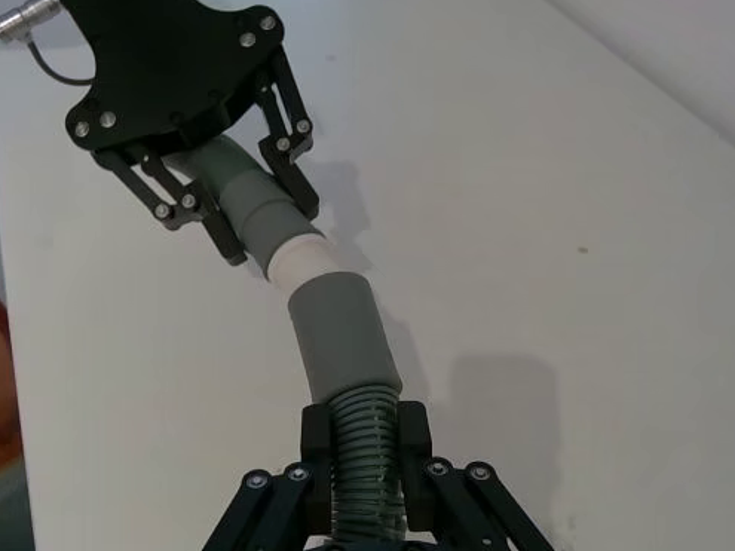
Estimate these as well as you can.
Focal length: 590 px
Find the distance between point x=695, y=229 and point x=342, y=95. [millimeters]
259 mm
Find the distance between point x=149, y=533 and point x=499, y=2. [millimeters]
493 mm
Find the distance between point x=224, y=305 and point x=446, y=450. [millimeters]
142 mm
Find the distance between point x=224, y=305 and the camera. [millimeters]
321 mm
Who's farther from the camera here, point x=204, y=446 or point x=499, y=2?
point x=499, y=2
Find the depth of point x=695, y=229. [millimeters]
375 mm
